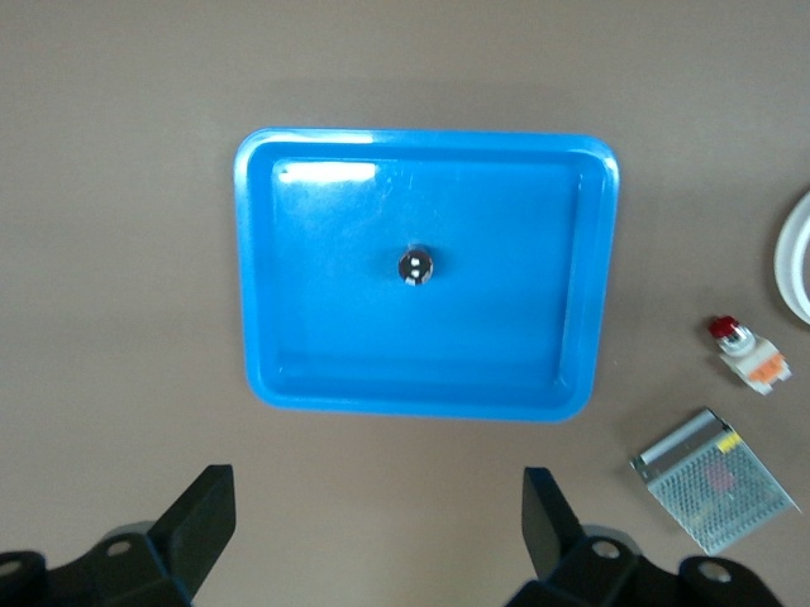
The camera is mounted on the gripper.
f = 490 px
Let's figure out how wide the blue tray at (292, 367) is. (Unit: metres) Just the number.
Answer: 0.337
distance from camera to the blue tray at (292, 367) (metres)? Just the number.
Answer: 0.503
